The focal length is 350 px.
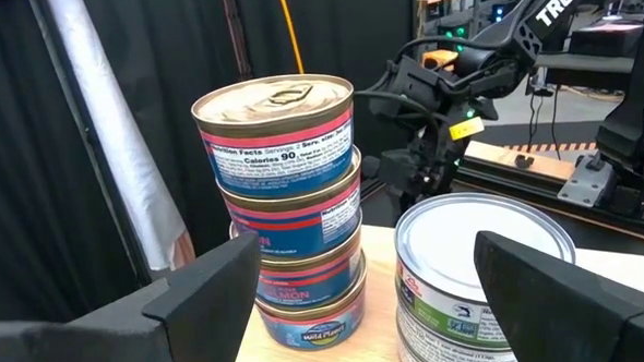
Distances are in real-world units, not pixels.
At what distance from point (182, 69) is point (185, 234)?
0.622m

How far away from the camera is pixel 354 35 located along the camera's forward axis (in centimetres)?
181.4

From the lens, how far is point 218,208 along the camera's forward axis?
60.81 inches

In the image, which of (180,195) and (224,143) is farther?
(180,195)

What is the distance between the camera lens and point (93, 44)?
1009mm

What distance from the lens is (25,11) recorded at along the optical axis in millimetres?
940

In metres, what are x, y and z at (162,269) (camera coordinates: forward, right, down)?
(1.335, -0.604, 0.337)

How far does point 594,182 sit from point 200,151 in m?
1.269

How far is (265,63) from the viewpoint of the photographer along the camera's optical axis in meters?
1.849

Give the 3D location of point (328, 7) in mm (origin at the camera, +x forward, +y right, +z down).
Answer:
(1754, 29, -855)

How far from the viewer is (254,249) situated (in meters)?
0.105

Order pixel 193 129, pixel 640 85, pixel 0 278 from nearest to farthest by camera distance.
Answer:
pixel 640 85 → pixel 0 278 → pixel 193 129

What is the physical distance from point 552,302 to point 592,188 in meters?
0.658

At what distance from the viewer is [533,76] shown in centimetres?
96.1

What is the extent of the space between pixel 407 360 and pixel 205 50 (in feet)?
4.968

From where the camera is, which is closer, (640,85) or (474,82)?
(474,82)

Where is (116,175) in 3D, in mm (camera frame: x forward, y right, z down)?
(1162, -670, -19)

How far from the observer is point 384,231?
0.352 meters

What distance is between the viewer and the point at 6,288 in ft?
3.380

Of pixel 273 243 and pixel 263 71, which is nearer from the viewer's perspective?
pixel 273 243

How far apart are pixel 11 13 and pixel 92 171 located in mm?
460

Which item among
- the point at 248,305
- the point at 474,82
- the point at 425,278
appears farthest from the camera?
the point at 474,82

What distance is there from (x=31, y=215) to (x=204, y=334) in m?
1.274
